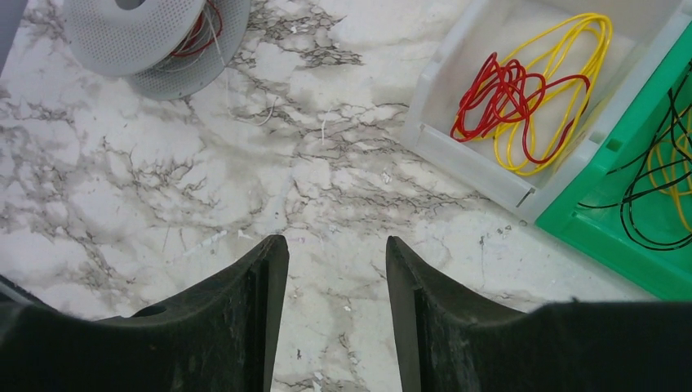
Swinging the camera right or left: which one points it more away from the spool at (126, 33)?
right
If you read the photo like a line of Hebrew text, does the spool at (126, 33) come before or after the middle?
after
